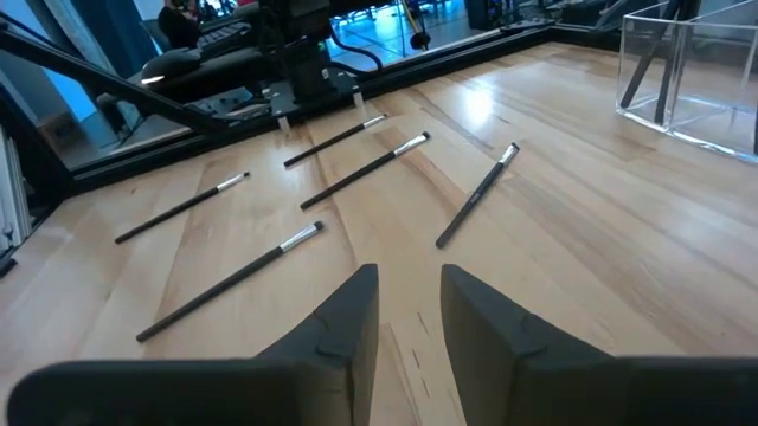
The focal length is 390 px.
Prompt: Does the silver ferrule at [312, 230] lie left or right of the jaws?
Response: left

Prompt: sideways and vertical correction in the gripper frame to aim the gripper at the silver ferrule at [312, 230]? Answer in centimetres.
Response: left: 6 centimetres / down: 6 centimetres

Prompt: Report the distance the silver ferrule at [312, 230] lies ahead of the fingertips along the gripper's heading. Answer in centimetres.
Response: 17 centimetres

